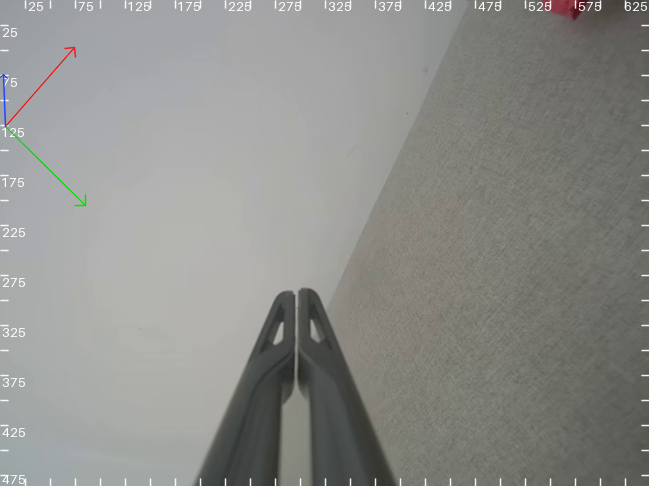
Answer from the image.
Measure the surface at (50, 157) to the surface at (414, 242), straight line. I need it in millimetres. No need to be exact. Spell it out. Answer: five hundred forty-nine millimetres
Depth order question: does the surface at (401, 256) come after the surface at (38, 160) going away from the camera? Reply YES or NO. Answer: NO
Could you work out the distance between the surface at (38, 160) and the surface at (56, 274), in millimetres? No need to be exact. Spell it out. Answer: two hundred three millimetres
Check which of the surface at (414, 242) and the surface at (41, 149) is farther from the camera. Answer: the surface at (41, 149)
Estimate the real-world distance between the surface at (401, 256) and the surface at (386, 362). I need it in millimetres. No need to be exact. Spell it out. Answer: eighty-nine millimetres
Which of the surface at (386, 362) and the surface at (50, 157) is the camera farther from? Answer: the surface at (50, 157)
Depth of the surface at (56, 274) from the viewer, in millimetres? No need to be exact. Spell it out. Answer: five hundred forty-eight millimetres
